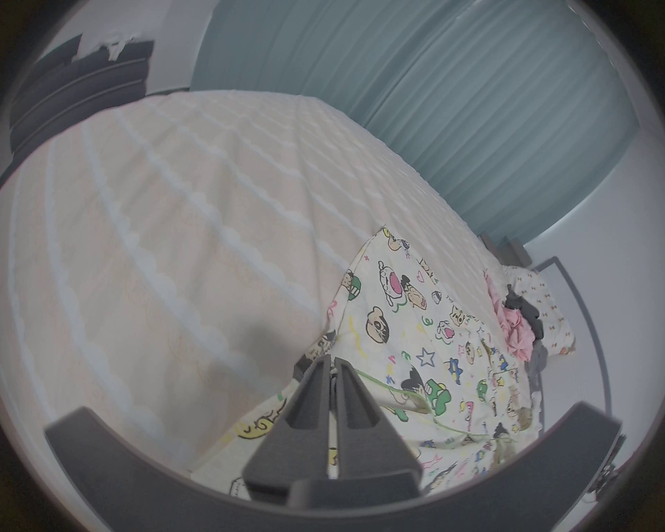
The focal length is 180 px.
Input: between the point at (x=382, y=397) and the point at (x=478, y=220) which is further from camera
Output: point at (x=478, y=220)
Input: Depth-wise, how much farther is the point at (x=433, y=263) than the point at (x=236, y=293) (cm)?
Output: 22.4
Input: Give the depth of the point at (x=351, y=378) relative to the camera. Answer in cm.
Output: 7.4
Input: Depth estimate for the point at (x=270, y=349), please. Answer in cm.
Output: 12.7
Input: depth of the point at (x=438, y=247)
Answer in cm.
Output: 43.3
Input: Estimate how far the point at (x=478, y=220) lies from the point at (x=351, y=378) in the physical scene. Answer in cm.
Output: 168.9
